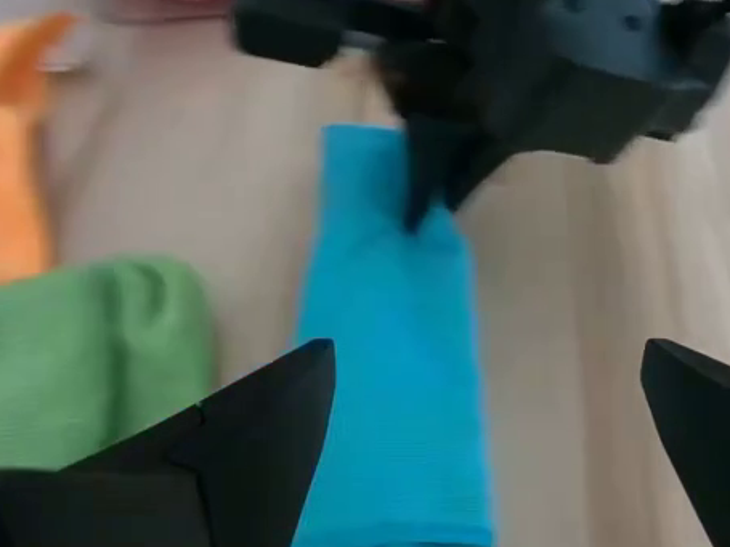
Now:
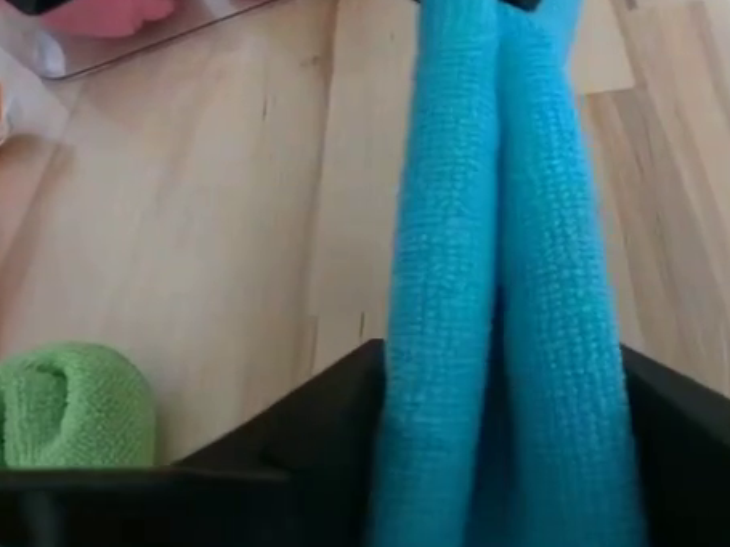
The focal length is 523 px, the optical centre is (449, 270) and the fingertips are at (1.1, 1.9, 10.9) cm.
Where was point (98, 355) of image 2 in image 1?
[185, 270]
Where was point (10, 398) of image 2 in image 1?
[125, 290]
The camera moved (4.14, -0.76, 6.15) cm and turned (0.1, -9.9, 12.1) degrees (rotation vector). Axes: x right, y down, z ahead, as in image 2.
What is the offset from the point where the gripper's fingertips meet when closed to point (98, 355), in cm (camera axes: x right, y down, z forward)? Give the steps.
Same point in image 1: (185, 270)
Lens distortion: small
Without the rotation = (185, 270) rotated by (-0.1, 9.9, -12.1) degrees = (295, 313)
Parallax in x = 295 − 98 = 197 px
Pixels from centre = 295 − 449 = -154 px
Depth = (focal length × move right − pixels from centre × move ahead) / parallax = (523 × 4.14 − (-154) × 6.15) / 197 = (2165.22 − (-947.1)) / 197 = 3112.32 / 197 = 15.8 cm
Right of the camera = (x − centre x) × depth / focal length = (98 − 449) × 15.8 / 523 = -10.6 cm
Down from the camera = (y − centre y) × depth / focal length = (355 − 270) × 15.8 / 523 = 2.6 cm
From the fingertips = (right, down, depth) − fingertips = (-10.6, 2.6, 15.8) − (1.1, 1.9, 10.9) = (-11.7, 0.7, 4.9) cm
Would the fingertips close on that exact spot? no
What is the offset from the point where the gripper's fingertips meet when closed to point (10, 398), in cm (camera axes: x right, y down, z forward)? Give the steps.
Same point in image 1: (125, 290)
Lens distortion: small
Without the rotation = (125, 290) rotated by (-0.1, 9.9, -12.1) degrees = (249, 342)
Parallax in x = 249 − 10 = 239 px
Pixels from centre = 249 − 449 = -200 px
Depth = (focal length × move right − pixels from centre × move ahead) / parallax = (523 × 4.14 − (-200) × 6.15) / 239 = (2165.22 − (-1230)) / 239 = 3395.22 / 239 = 14.2 cm
Right of the camera ≈ -12.1 cm
Down from the camera ≈ 3.5 cm
From the fingertips = (right, down, depth) − fingertips = (-12.1, 3.5, 14.2) − (1.1, 1.9, 10.9) = (-13.2, 1.6, 3.3) cm
Would the fingertips close on that exact spot? no
